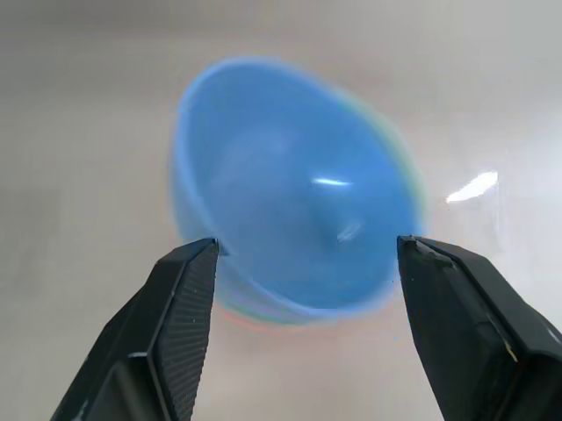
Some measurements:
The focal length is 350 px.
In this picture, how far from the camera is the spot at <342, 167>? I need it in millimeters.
181 millimeters
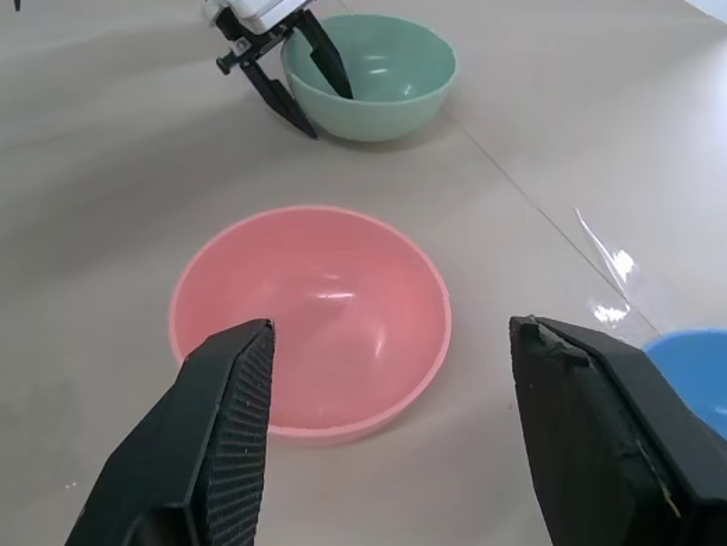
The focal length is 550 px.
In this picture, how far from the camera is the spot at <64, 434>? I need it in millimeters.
267 millimeters
